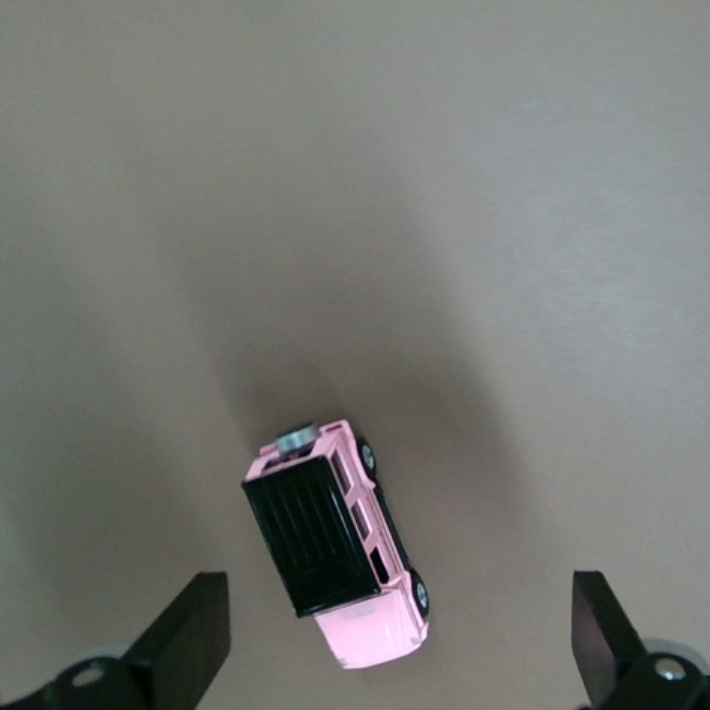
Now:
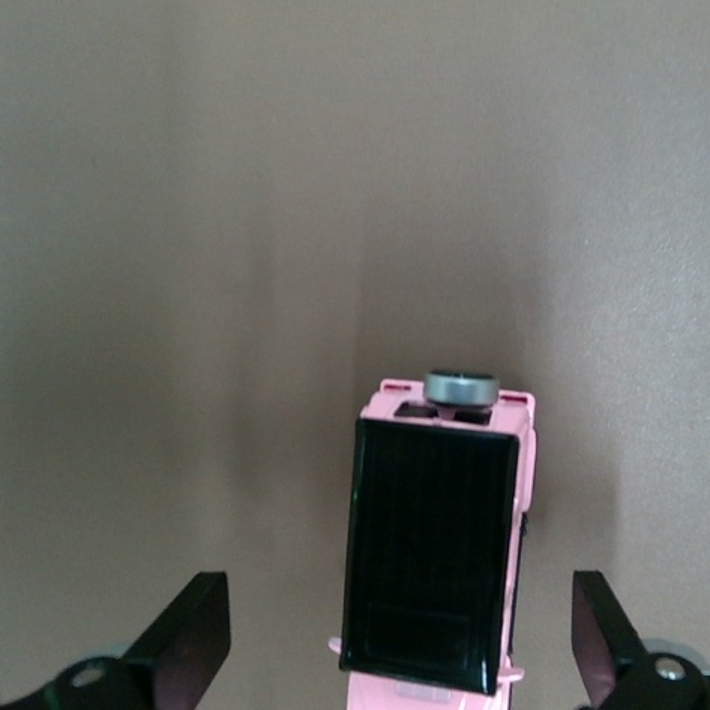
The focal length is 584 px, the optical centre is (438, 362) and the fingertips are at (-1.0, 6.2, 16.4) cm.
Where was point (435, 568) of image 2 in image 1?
[317, 542]
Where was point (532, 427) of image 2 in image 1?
[350, 437]
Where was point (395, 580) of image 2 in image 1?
[300, 558]
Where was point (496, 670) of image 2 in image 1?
[373, 578]
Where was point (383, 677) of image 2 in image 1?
[329, 611]
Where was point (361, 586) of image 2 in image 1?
[285, 570]
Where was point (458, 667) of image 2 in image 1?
[354, 586]
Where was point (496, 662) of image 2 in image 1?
[371, 574]
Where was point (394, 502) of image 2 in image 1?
[279, 519]
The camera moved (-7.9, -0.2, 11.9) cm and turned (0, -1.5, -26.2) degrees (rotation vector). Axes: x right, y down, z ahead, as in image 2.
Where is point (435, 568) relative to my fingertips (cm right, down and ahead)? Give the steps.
Match in image 1: (317, 542)
Lens distortion: small
With the camera's turn undone = (317, 542) rotated by (0, 1.5, 26.2) degrees = (266, 473)
Disparity in x = 266 - 435 = -169 px
Pixels from centre = 266 - 438 = -172 px
Depth = (focal length * move right - pixels from centre * move ahead) / disparity = (584 * (-7.9) - (-172) * 11.9) / (-169) = (-4613.6 - (-2046.8)) / (-169) = -2566.8 / (-169) = 15.2 cm
Right of the camera = (x - centre x) * depth / focal length = (435 - 438) * 15.2 / 584 = -0.1 cm
Down from the camera = (y - centre y) * depth / focal length = (568 - 362) * 15.2 / 584 = 5.4 cm
From the fingertips = (right, down, depth) - fingertips = (-0.1, 5.4, 15.2) - (-1.0, 6.2, 16.4) = (0.9, -0.8, -1.2) cm
Is that point where the fingertips would close? yes
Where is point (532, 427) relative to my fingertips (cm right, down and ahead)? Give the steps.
Match in image 1: (350, 437)
Lens distortion: small
With the camera's turn undone = (350, 437) rotated by (0, 1.5, 26.2) degrees = (341, 394)
Disparity in x = 341 - 532 = -191 px
Pixels from centre = 341 - 438 = -97 px
Depth = (focal length * move right - pixels from centre * move ahead) / disparity = (584 * (-7.9) - (-97) * 11.9) / (-191) = (-4613.6 - (-1154.3)) / (-191) = -3459.3 / (-191) = 18.1 cm
Right of the camera = (x - centre x) * depth / focal length = (532 - 438) * 18.1 / 584 = 2.9 cm
Down from the camera = (y - centre y) * depth / focal length = (427 - 362) * 18.1 / 584 = 2.0 cm
From the fingertips = (right, down, depth) - fingertips = (2.9, 2.0, 18.1) - (-1.0, 6.2, 16.4) = (3.9, -4.2, 1.7) cm
Is that point where the fingertips would close? no
